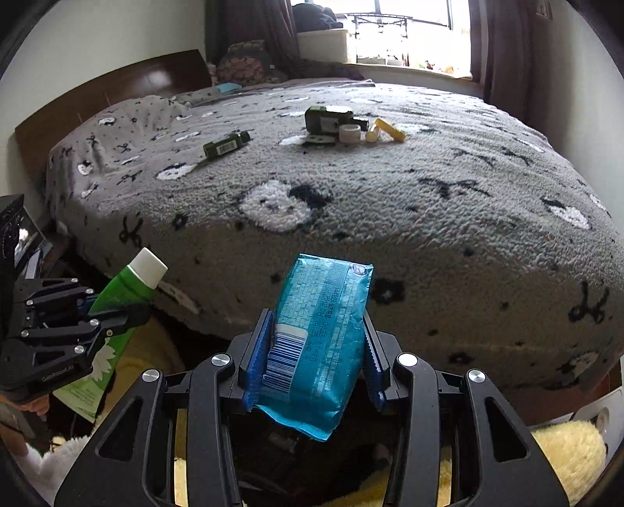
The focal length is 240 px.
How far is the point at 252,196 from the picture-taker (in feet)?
0.808

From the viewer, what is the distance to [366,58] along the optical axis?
54.05 inches

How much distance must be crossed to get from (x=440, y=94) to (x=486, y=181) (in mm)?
1020

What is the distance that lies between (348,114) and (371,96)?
0.439m

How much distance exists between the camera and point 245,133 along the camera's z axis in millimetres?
369

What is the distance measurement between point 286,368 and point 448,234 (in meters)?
0.164

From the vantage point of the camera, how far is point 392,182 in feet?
0.757

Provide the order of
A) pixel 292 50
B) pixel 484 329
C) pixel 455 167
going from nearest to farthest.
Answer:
1. pixel 484 329
2. pixel 455 167
3. pixel 292 50

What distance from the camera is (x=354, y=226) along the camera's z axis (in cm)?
20.2

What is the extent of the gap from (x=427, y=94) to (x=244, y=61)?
1343 mm

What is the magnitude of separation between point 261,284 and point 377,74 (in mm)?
1811

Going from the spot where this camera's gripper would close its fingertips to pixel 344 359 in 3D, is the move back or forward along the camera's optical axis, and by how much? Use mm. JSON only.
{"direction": "back", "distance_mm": 41}

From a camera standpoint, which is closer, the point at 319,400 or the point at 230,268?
the point at 319,400

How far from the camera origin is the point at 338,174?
25.3 centimetres

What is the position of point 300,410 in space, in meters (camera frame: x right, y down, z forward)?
(-0.004, 0.061, 0.080)

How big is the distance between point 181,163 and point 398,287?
41.3 cm

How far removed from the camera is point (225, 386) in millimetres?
67

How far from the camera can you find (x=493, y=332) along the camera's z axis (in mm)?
165

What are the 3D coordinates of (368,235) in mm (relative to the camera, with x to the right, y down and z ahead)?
(48, -17, 196)

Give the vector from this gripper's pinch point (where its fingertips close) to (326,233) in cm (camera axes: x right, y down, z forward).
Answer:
(1.2, -5.6, 7.5)

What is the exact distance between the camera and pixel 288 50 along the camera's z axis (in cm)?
128.6

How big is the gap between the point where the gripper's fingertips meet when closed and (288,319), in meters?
0.030

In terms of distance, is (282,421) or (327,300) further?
(327,300)

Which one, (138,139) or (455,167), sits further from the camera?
(138,139)

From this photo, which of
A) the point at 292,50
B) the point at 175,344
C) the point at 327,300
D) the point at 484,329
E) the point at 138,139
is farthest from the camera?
the point at 292,50

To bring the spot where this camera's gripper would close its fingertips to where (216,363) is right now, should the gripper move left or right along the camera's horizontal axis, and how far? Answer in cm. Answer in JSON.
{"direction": "left", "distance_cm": 3.4}

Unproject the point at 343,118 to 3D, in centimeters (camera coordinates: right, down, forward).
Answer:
(5.1, -22.1, 33.8)
